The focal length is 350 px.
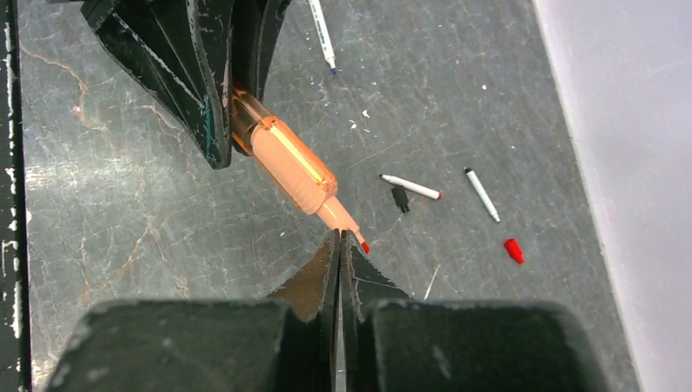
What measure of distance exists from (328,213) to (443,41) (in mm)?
446

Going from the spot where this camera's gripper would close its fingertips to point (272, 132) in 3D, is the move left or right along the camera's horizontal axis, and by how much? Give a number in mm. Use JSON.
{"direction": "left", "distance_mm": 31}

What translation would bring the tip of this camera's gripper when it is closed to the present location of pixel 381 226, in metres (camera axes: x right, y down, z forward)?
(0.046, 0.018, 0.272)

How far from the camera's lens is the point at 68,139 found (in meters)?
0.334

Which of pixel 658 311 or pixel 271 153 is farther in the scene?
pixel 658 311

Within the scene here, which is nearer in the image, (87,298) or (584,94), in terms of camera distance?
(87,298)

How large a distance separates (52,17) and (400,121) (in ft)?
1.276

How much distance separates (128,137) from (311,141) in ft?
0.619

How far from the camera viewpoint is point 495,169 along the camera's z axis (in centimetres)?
49.6

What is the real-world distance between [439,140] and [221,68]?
0.375 meters

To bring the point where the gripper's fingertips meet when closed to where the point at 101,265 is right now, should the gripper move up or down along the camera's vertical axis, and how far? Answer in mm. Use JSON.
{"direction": "down", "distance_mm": 46}

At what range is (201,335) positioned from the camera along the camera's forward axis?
1.29 inches

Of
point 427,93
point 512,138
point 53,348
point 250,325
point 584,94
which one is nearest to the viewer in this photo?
point 250,325

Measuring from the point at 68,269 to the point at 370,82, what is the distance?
1.246 ft

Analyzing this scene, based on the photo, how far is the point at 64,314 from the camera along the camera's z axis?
0.307 meters

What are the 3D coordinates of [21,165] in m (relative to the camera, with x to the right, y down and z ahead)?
(-0.294, -0.029, 0.319)

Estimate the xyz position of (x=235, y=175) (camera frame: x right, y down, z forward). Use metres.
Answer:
(-0.117, -0.023, 0.378)

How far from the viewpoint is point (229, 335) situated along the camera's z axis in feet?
0.108

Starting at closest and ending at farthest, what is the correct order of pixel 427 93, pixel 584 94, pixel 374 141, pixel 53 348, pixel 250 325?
pixel 250 325
pixel 53 348
pixel 374 141
pixel 427 93
pixel 584 94

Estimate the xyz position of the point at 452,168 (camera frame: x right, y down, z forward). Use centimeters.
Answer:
(14.5, -3.8, 47.1)

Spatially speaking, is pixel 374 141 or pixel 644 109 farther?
pixel 644 109

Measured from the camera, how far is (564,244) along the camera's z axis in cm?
51.0

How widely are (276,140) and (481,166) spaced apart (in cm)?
39.4

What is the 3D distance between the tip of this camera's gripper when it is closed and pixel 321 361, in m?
0.091

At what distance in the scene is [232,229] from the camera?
367 mm

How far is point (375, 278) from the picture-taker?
0.308 feet

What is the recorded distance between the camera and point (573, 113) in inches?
22.40
